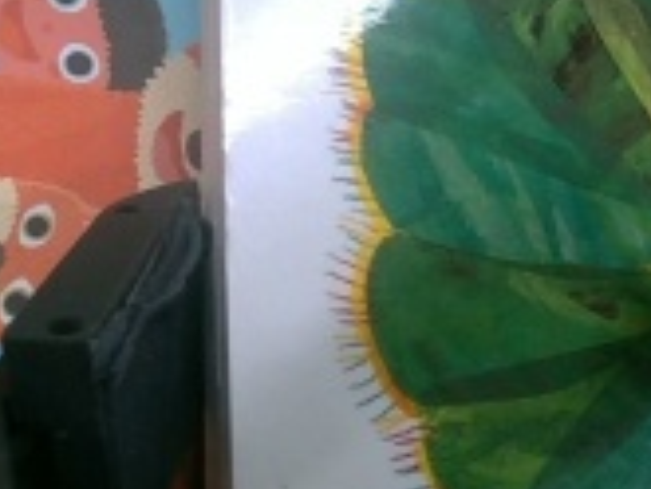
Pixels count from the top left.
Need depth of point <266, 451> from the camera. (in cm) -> 7.8 centimeters
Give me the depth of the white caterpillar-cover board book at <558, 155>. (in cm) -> 9.4 centimeters
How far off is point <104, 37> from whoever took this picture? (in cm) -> 11.3 centimeters
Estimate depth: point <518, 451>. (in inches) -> 3.3 inches
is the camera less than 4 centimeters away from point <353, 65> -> nope
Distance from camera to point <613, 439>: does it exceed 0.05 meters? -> yep
